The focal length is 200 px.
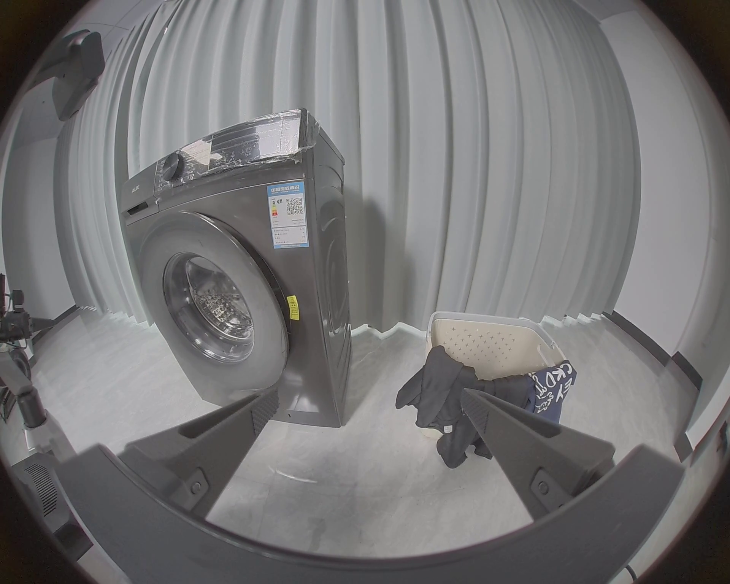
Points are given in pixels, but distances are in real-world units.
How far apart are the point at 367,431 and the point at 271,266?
595 mm

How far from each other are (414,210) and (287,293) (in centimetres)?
73.2

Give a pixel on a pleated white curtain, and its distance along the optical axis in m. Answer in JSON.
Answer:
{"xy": [471, 151], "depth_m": 0.695}

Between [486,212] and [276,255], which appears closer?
[276,255]

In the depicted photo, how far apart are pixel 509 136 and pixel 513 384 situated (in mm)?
1033

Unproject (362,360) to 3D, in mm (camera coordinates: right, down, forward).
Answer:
(-14, 324, 906)

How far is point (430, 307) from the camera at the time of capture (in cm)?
100.3

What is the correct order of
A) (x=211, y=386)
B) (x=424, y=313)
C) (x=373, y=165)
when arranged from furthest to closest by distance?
(x=424, y=313), (x=373, y=165), (x=211, y=386)

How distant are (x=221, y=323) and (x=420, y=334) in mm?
939

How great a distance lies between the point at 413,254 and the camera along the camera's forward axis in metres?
0.955

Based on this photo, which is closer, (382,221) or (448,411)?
(448,411)

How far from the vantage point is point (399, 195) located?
0.812 meters

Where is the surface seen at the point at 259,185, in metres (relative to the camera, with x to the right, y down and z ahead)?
(-0.179, -0.179, 0.287)

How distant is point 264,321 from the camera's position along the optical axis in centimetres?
35.7

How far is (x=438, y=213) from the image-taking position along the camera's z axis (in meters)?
0.804

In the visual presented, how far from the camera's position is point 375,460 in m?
0.486

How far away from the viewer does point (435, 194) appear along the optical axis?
0.781 meters

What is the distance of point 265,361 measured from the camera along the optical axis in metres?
0.400
